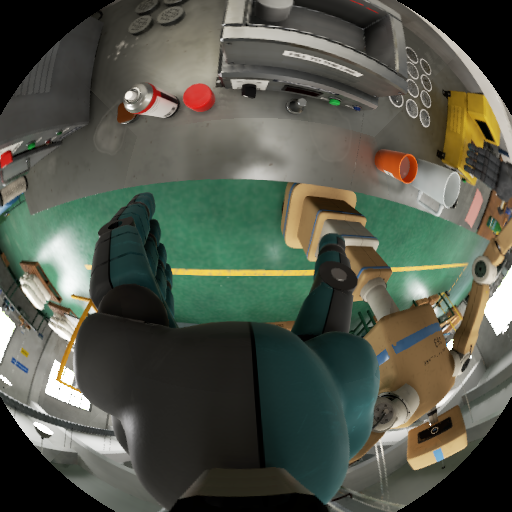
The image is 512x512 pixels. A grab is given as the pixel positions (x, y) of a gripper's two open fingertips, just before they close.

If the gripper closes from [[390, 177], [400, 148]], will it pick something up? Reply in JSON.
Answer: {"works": true}

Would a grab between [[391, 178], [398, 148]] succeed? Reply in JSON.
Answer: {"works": true}

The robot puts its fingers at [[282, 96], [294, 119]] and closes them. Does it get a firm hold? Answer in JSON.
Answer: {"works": false, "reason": "slips"}

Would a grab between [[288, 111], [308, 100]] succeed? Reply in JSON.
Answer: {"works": true}

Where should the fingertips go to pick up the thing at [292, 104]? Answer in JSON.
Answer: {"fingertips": [[290, 93], [302, 116]]}

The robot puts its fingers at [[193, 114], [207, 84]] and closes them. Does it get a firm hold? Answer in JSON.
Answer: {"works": true}

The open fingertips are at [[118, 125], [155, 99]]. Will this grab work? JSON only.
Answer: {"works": false, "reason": "slips"}

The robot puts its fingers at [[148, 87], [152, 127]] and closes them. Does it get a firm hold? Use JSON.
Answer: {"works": false, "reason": "finger_hits_object"}

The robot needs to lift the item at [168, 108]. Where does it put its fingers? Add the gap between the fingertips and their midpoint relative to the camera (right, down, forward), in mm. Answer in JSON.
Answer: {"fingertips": [[138, 79], [143, 115]], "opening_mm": 82, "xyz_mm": [-199, -274, 164]}

